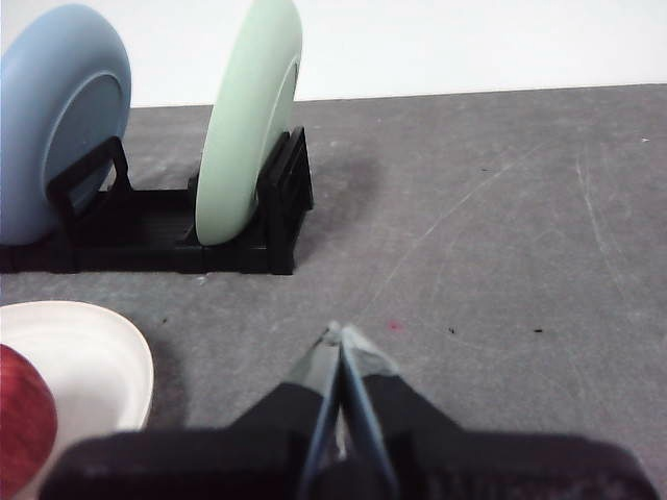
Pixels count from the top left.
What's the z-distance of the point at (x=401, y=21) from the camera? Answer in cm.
The camera is 69 centimeters from the point at (x=401, y=21).
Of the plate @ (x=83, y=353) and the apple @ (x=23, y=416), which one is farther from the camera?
The more distant is the plate.
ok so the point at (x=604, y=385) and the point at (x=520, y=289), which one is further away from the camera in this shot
The point at (x=520, y=289), it's more distant.
